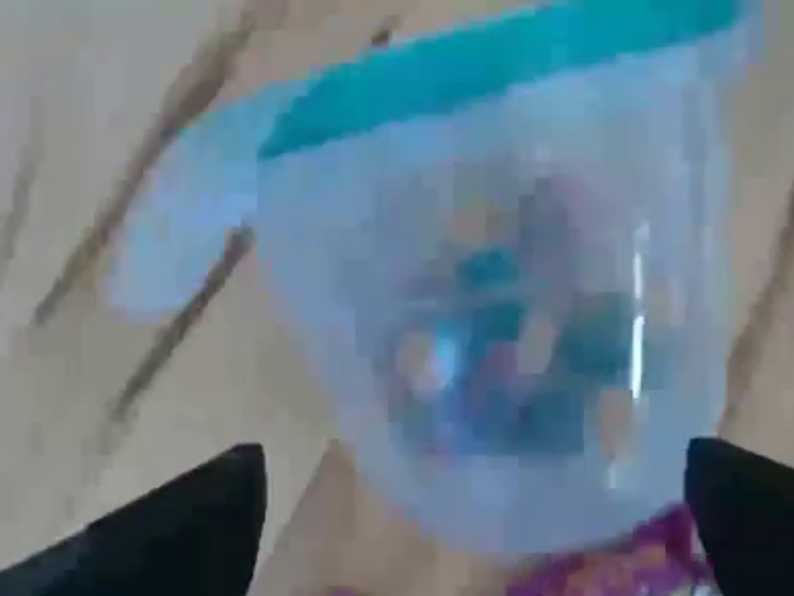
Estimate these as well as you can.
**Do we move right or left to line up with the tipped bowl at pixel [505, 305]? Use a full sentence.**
Relative to the end effector, the tipped bowl at pixel [505, 305] falls on the right.

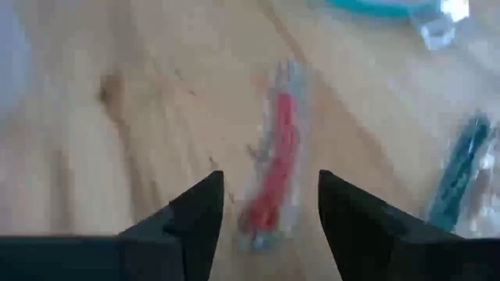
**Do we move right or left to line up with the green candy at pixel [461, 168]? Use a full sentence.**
Relative to the end effector, the green candy at pixel [461, 168] falls on the right.

